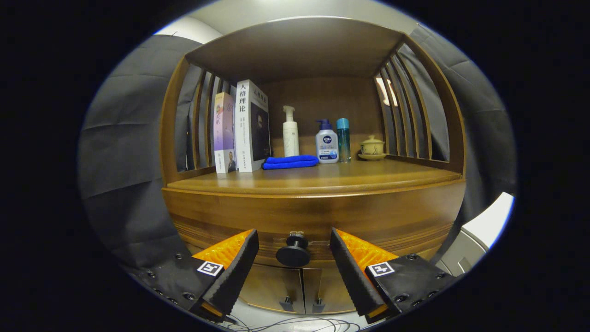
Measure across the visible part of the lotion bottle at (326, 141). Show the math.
Physical span ≈ 6.0 cm
Endpoints: (316, 142), (338, 141)
Span in the image = √((338 − 316)² + (142 − 141)²) = 22 px
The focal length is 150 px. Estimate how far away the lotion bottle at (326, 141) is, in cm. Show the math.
Distance = focal length × physical span / span in the image = 150 × 6.0 / 22 = 40.9 cm
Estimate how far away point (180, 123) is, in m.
0.615
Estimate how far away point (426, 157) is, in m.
0.239
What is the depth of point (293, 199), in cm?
16.4
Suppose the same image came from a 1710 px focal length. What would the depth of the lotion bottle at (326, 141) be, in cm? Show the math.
Distance = focal length × physical span / span in the image = 1710 × 6.0 / 22 = 466.4 cm
